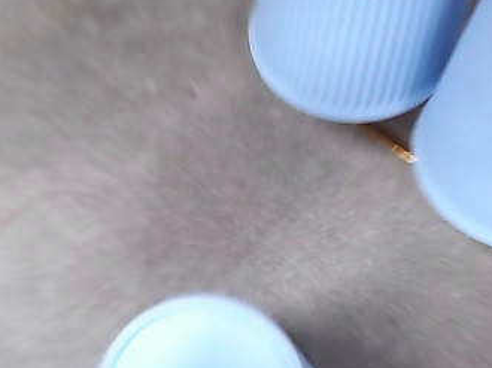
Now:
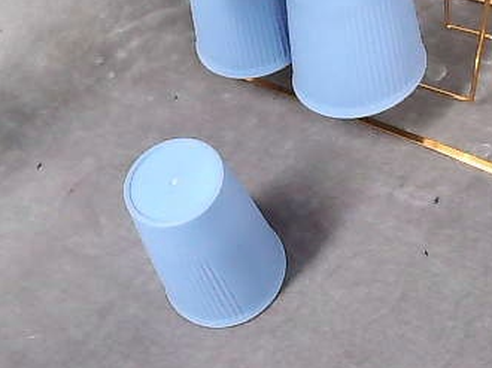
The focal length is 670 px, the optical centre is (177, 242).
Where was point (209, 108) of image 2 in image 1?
[245, 128]
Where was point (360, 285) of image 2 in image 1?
out of view
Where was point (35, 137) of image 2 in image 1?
out of view
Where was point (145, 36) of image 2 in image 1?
out of view
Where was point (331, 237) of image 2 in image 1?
out of view
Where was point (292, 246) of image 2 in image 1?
out of view
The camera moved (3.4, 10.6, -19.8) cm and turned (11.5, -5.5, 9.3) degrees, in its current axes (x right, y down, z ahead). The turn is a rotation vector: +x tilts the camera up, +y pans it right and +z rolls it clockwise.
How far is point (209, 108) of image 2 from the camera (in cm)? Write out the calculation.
Same point in image 1: (245, 128)
Lens distortion: small
With the camera's turn undone = (245, 128) rotated by (-11.5, 5.5, -9.3) degrees = (301, 248)
Disparity in y = 248 - 108 = 140 px
Pixels from centre = 248 - 242 = 6 px
Depth = (focal length × move down - pixels from centre × move ahead) / disparity = (670 × 10.6 - 6 × (-19.8)) / 140 = (7102 - (-118.8)) / 140 = 7220.8 / 140 = 51.6 cm
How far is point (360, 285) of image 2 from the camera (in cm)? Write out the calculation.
Same point in image 1: out of view, so can't triangulate
Depth by eye ≈ 41.0 cm
